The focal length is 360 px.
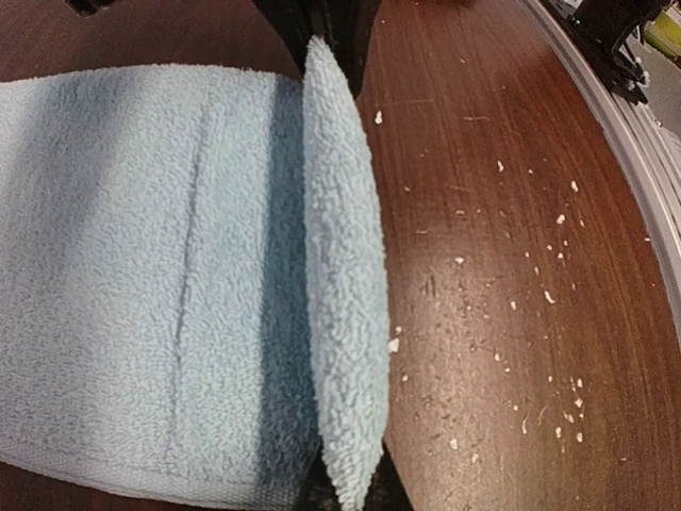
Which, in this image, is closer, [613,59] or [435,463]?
[435,463]

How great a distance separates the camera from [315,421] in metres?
0.09

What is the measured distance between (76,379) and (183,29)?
191 mm

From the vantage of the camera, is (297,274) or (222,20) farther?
(222,20)

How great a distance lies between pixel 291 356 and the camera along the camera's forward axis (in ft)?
0.32

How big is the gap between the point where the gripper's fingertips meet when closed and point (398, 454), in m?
0.02

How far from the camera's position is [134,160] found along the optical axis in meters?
0.11

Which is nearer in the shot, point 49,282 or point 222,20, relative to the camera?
point 49,282

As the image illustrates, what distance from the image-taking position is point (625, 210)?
0.18 meters

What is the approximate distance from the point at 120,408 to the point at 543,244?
0.17 meters

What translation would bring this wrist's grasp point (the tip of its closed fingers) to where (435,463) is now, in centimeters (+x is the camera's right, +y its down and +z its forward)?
(2.7, 1.2, 1.1)

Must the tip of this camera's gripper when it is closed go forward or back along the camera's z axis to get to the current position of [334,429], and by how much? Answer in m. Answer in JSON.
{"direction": "back", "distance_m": 0.017}

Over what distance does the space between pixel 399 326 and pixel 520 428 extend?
0.202 ft

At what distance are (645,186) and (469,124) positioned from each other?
15.9 centimetres

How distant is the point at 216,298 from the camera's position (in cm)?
9.8

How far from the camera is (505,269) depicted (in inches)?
5.46

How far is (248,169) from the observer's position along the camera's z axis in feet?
0.38

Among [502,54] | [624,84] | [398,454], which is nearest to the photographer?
[398,454]

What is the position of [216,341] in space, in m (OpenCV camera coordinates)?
(-0.037, 0.021, 0.094)

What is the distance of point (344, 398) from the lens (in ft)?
0.26

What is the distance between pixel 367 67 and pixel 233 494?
19.7 cm

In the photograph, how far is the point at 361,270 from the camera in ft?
0.30

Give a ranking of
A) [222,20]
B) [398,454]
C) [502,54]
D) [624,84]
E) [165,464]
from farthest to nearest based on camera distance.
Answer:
[624,84]
[502,54]
[222,20]
[398,454]
[165,464]

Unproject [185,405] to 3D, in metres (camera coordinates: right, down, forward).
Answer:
(-0.044, 0.037, 0.085)

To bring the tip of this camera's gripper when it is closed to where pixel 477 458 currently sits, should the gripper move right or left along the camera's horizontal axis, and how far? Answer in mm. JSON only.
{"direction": "right", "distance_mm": 43}

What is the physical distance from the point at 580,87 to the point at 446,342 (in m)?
0.26

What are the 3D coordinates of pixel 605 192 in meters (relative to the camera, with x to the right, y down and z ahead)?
(0.159, -0.046, 0.180)
